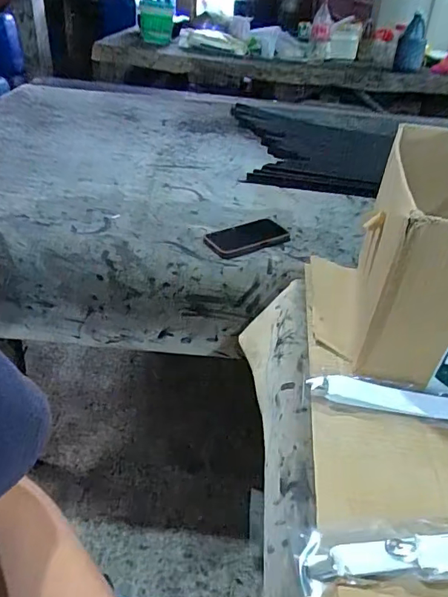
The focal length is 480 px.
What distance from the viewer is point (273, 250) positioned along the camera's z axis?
2.963ft

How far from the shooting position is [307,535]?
17.47 inches

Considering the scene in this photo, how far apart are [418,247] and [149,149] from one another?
93.3 cm

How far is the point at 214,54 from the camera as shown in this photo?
264.8 centimetres

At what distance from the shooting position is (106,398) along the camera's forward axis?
1.592m

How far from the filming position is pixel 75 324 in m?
0.912

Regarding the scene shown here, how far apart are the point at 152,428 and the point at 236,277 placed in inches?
34.31

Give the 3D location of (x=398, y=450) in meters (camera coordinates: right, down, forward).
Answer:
(0.199, 0.173, 0.542)

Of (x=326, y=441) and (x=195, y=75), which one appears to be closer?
(x=326, y=441)

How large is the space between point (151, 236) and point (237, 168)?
42.5 centimetres

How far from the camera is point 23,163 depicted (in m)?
1.108

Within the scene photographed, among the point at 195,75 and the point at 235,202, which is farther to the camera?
the point at 195,75

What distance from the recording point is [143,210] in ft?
3.240

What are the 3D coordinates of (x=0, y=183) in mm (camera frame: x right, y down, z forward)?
(-474, -244, 1010)

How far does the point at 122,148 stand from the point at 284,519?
103.5 cm

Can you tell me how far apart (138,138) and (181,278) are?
0.682 metres

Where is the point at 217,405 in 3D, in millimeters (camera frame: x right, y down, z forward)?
(-21, 354, 1566)

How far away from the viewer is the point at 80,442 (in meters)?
1.485

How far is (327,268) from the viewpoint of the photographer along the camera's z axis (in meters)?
0.821

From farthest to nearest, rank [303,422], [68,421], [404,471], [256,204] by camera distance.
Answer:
[68,421] → [256,204] → [303,422] → [404,471]

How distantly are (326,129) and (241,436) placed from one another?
1.058 meters

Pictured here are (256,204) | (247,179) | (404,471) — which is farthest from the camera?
(247,179)

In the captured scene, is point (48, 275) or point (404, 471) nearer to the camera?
point (404, 471)
